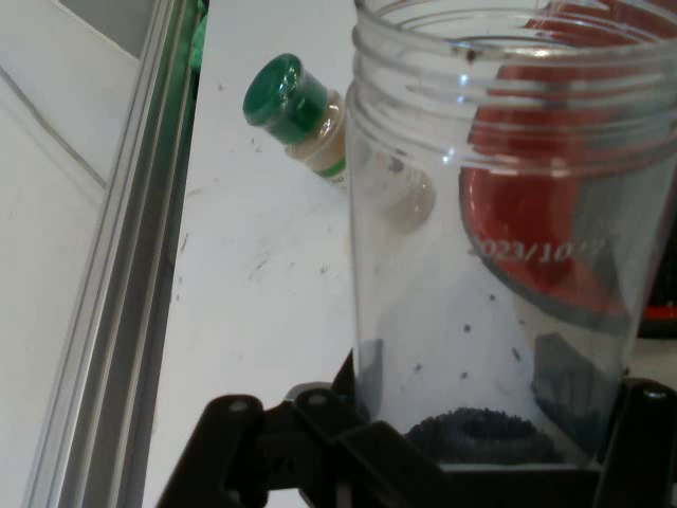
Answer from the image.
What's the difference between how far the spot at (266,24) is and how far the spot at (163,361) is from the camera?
16.3 cm
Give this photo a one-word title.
Jar
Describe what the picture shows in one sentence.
A black gripper is around a clear plastic jar with dark grains at the bottom, while a small green-capped bottle lies on a white surface behind it and a red and grey object stands to the right.
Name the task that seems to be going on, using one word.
Grasping
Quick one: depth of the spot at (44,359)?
63.5 cm
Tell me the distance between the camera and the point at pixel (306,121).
29.5 cm
